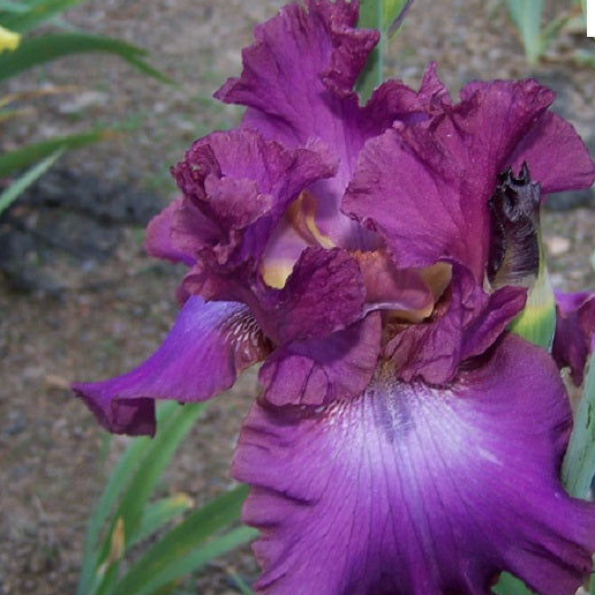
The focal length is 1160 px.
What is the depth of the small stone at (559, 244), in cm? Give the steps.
Endpoints: (545, 243), (571, 243)
Real size ≈ 2.0 cm
Apparent size = 571 - 545 = 26 px
Distance from the camera = focal length * real size / apparent size = 1160 * 2.0 / 26 = 89.2 cm
